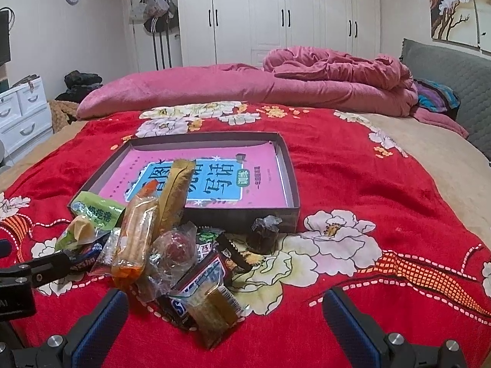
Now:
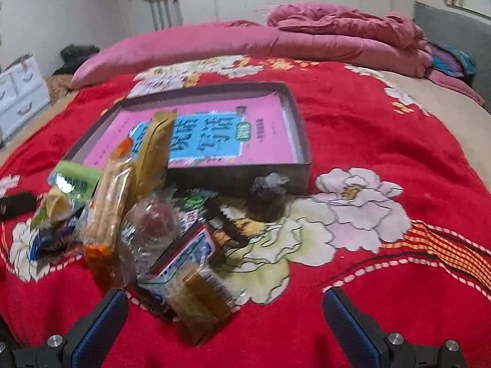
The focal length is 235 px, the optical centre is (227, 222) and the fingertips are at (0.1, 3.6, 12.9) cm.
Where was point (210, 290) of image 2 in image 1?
[225, 302]
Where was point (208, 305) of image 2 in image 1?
[222, 314]
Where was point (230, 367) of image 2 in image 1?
[237, 366]
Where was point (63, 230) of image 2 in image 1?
[88, 253]
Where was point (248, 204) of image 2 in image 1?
[249, 240]
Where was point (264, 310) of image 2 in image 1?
[264, 320]
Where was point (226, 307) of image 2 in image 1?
[235, 316]
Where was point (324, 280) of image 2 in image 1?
[310, 297]
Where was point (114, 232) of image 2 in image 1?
[144, 256]
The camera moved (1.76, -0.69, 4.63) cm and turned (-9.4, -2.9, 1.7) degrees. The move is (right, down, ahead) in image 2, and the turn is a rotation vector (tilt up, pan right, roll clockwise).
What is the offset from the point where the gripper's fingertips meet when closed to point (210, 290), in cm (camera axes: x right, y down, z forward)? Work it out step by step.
Same point in image 1: (225, 302)
Lens distortion: too large to triangulate
Depth by eye ~ 13.0 cm
Right of the camera = (x - centre x) * depth / focal length = (210 - 227) * 13.0 / 235 = -0.9 cm
Down from the camera = (y - centre y) * depth / focal length = (290 - 222) * 13.0 / 235 = 3.8 cm
From the fingertips = (right, down, depth) - fingertips = (-0.9, 3.8, 13.0) - (0.1, 3.6, 12.9) = (-1.0, 0.2, 0.1) cm
Between the fingers? yes
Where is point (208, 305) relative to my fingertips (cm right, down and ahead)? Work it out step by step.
Same point in image 1: (222, 314)
Lens distortion: too large to triangulate
Depth by eye ~ 13.2 cm
Right of the camera ~ -1.1 cm
Down from the camera ~ 4.9 cm
From the fingertips = (right, down, depth) - fingertips = (-1.1, 4.9, 13.2) - (0.1, 3.6, 12.9) = (-1.2, 1.3, 0.3) cm
Between the fingers? maybe
